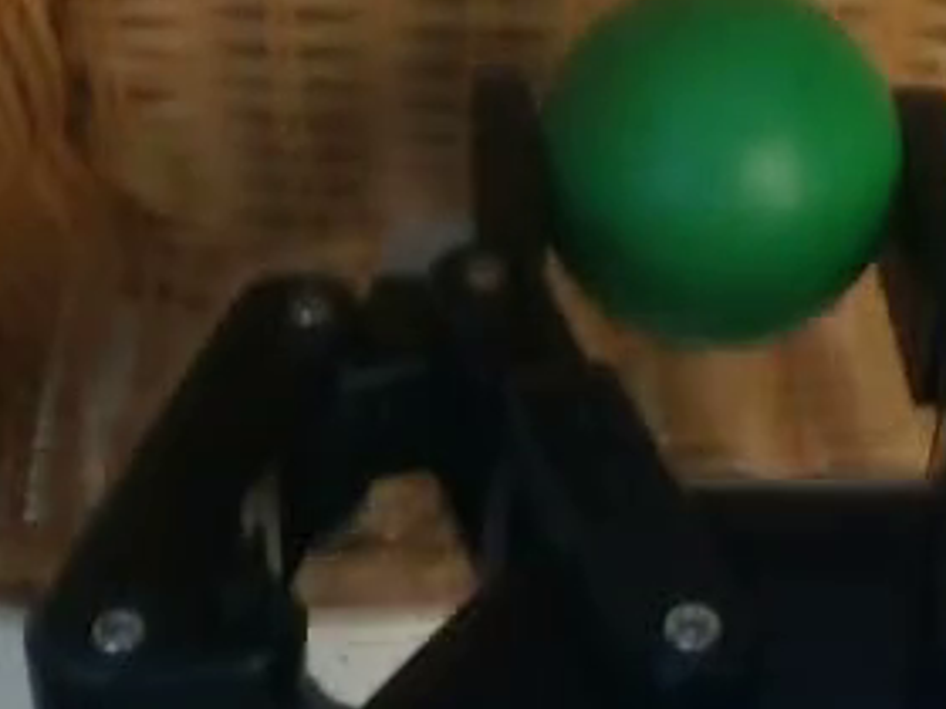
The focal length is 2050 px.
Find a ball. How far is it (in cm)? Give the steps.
Position in the image: (724, 156)
Endpoints: (547, 169), (901, 151)
Apparent size = √((901 − 547)² + (169 − 151)²) = 354 px
Physical size ≈ 3.5 cm
Distance from the camera = focal length × physical size ÷ apparent size = 2050 × 3.5 ÷ 354 = 20.3 cm
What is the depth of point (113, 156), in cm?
29.6
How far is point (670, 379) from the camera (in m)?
0.30
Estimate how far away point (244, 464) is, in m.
0.17
